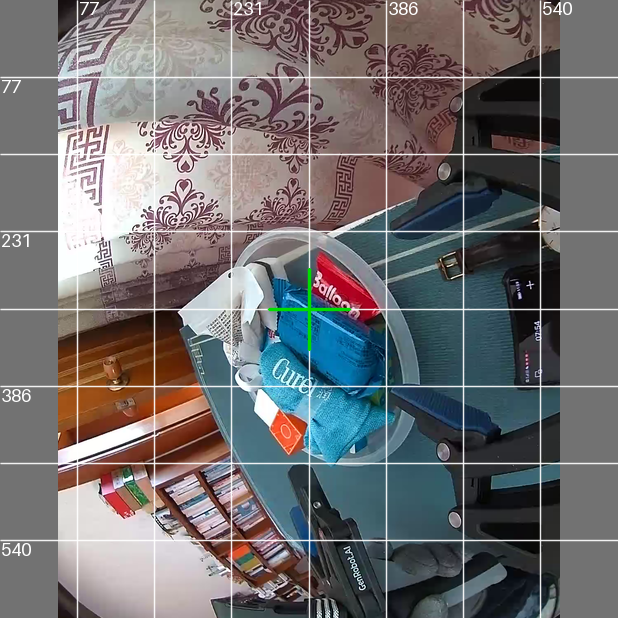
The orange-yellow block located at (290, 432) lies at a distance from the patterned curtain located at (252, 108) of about 227 mm.
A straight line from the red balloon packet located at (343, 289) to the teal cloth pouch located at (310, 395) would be 76 mm long.
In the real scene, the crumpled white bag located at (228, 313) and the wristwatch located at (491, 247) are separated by 199 mm, point to point.
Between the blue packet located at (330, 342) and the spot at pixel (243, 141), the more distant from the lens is the spot at pixel (243, 141).
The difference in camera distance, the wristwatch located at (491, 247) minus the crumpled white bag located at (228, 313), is -98 mm.
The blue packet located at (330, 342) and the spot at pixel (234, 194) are 234 mm apart.
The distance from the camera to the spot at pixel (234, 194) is 283 mm.
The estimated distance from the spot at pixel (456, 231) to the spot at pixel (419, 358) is 94 mm.
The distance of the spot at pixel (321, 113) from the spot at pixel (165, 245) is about 490 mm.
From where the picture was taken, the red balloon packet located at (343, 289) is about 173 mm away.
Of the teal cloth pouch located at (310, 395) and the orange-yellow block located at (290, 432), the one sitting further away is the orange-yellow block.
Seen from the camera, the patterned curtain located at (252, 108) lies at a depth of 100 mm.
